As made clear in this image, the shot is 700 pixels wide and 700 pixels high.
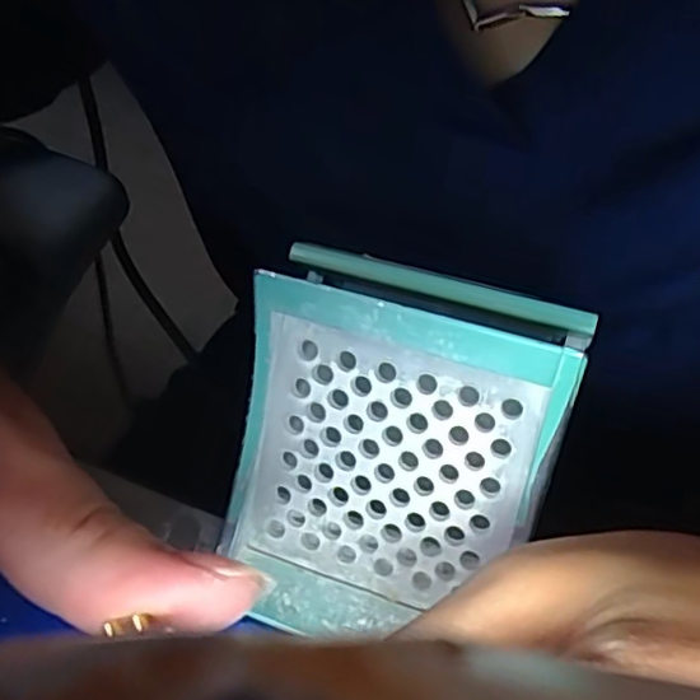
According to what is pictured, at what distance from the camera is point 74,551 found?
11.2cm

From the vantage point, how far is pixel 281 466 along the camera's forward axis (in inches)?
7.55

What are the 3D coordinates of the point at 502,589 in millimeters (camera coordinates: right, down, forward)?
(25, 39, 121)

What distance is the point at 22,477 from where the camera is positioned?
4.86 inches

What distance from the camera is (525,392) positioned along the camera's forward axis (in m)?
0.165

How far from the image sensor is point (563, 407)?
0.517ft

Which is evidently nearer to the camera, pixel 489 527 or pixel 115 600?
pixel 115 600

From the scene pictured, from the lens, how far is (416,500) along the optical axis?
181mm

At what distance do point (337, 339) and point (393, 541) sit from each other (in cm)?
5.3

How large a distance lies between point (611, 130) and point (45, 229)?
0.230 m

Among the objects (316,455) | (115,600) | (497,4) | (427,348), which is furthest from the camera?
(497,4)

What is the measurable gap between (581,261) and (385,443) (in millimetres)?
109

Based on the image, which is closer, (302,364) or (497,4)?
(302,364)

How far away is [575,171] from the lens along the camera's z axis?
0.246 meters

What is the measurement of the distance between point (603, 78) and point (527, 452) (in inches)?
5.24

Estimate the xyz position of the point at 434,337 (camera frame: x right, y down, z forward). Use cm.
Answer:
(1.8, -0.3, 15.9)

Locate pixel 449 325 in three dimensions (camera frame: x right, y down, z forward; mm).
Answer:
(21, -5, 157)

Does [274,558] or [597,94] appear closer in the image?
[274,558]

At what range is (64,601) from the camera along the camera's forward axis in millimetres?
111

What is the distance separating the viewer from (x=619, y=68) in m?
0.230

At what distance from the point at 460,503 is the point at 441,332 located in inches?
1.77

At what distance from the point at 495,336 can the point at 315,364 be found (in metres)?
0.047

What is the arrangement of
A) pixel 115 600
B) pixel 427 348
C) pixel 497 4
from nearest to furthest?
pixel 115 600 < pixel 427 348 < pixel 497 4
